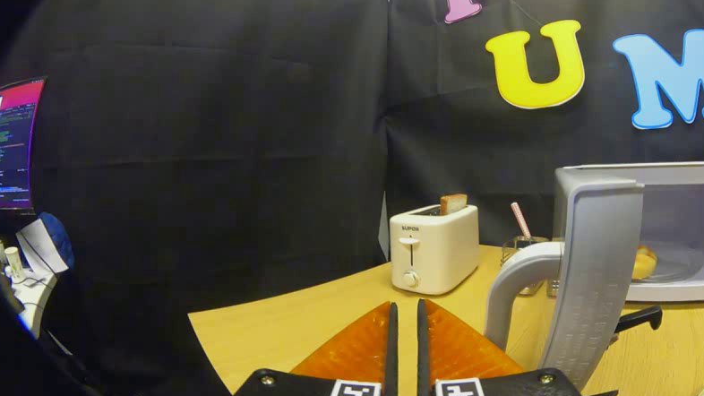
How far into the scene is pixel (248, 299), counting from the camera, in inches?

It's about 30.5 in away.

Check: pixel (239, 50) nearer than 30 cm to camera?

no

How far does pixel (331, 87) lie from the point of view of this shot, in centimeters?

The depth is 91.5 cm.

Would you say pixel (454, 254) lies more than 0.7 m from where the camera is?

no

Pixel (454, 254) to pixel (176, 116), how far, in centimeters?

About 77.6 cm apart.

